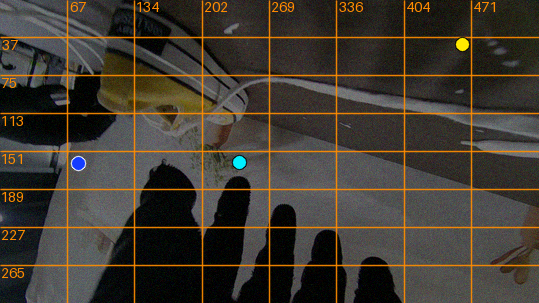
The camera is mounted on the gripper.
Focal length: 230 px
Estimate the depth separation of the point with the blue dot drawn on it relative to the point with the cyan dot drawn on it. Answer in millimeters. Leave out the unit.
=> 215
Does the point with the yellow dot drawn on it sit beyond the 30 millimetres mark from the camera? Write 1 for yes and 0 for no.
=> 1
